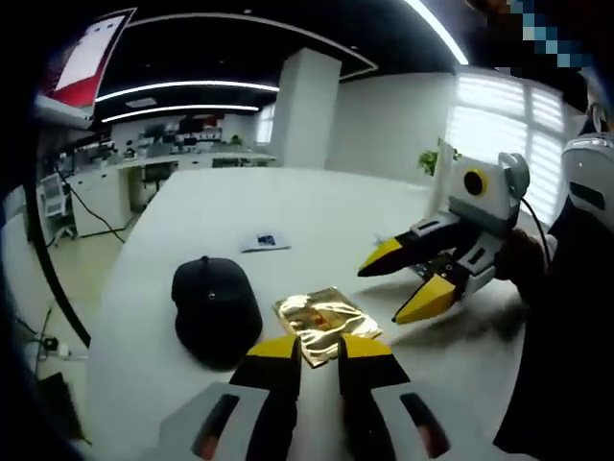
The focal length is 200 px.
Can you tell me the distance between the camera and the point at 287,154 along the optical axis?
2.701 meters

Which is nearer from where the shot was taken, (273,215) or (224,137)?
(273,215)

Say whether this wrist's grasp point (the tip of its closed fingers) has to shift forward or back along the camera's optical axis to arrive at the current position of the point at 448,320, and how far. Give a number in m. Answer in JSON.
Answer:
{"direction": "forward", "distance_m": 0.034}

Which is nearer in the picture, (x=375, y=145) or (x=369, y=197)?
(x=369, y=197)

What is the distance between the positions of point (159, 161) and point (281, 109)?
193.6 centimetres

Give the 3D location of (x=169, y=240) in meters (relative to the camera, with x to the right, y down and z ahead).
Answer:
(-0.193, -0.003, 0.217)

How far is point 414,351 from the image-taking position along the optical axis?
0.411 ft

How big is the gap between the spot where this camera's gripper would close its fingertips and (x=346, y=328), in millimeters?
34

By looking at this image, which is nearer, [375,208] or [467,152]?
[375,208]

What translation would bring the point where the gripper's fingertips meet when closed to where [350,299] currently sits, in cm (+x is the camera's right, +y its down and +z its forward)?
(3.3, 0.0, 5.3)

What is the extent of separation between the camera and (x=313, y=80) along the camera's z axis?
2298 mm

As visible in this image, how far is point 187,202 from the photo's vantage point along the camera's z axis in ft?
1.190

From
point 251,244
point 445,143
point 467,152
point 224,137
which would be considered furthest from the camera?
point 224,137

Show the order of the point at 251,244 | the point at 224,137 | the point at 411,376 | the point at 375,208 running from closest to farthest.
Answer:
the point at 411,376 < the point at 251,244 < the point at 375,208 < the point at 224,137

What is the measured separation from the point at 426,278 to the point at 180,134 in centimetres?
568.5

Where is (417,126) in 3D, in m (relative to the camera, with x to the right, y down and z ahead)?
(1.459, -1.681, 2.321)

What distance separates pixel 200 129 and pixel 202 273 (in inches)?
218.76

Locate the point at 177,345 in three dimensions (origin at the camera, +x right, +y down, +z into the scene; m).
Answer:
(-0.093, 0.068, 0.100)

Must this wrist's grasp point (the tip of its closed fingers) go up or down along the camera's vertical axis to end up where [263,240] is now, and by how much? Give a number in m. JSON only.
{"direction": "up", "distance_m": 0.054}

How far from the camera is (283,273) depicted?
199 millimetres

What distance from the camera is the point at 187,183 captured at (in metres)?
0.525

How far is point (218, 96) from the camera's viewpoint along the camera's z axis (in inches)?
156.03

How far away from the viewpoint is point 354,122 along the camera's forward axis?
323.7 cm

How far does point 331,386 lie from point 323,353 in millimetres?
25

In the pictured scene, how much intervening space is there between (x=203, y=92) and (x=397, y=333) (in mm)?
6117

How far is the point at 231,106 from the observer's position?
443.3 cm

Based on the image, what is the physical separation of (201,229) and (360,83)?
412.3 centimetres
